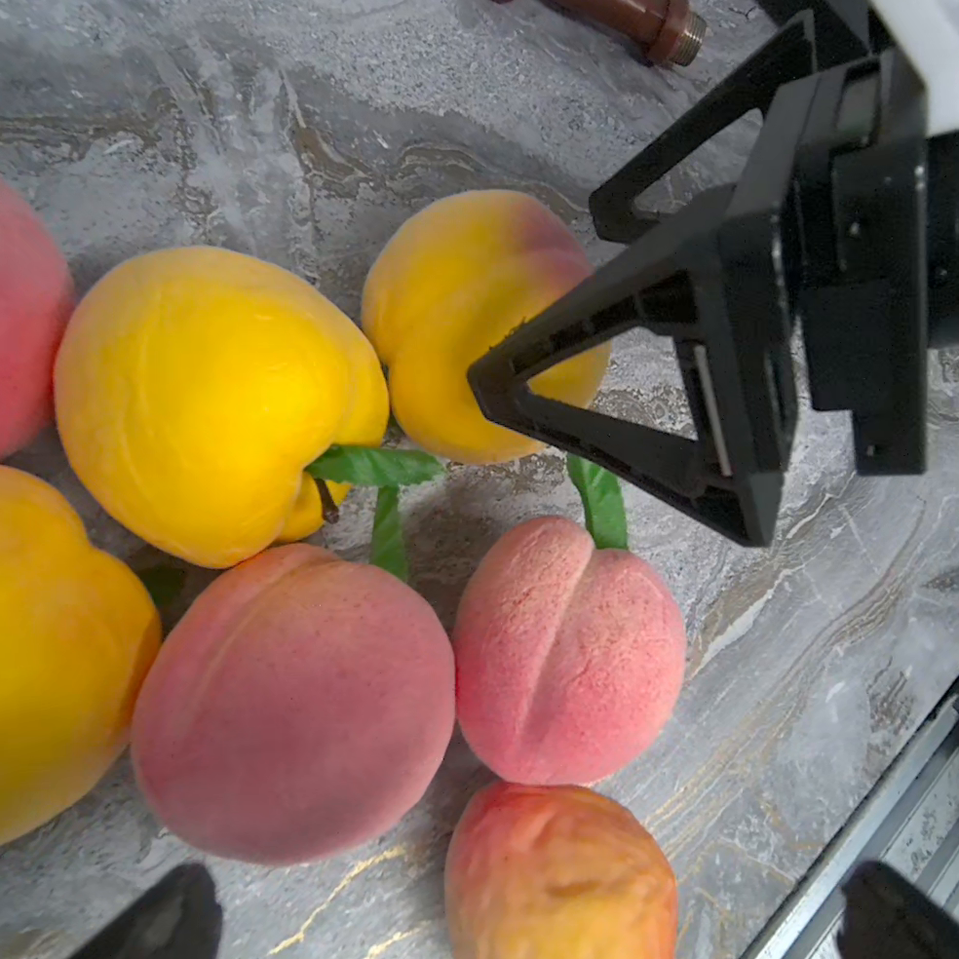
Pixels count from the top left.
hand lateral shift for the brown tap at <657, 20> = 6 cm to the right
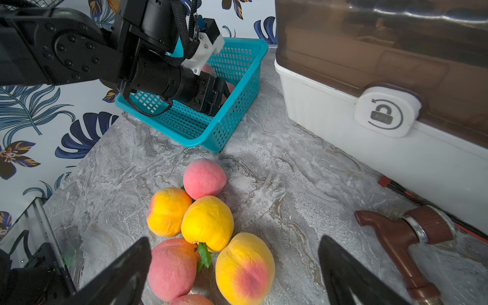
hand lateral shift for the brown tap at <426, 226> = 22 cm to the right
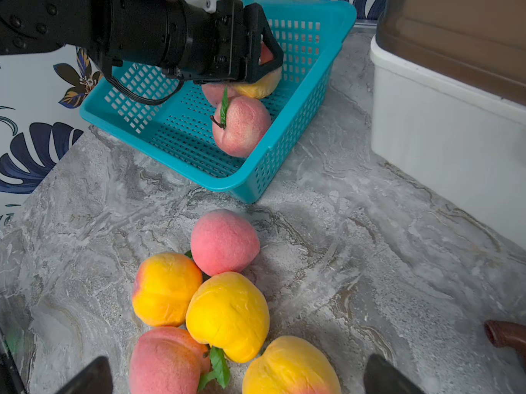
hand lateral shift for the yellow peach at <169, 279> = 8 cm to the left
